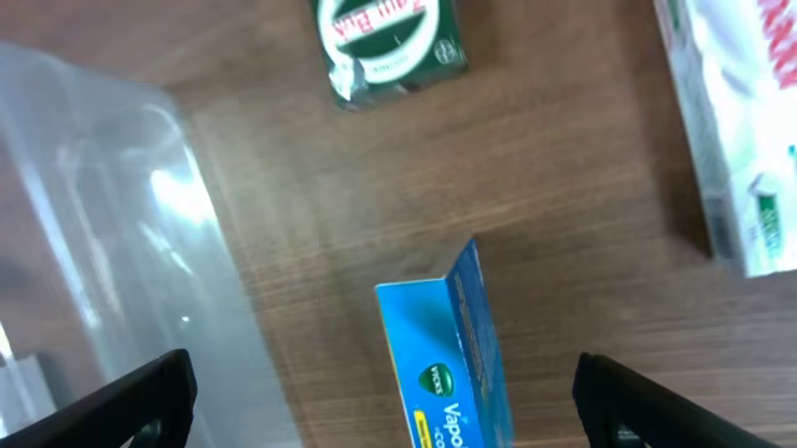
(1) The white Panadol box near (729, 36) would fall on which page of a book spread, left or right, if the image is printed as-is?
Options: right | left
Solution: right
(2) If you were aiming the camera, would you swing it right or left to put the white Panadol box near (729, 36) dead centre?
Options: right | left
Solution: right
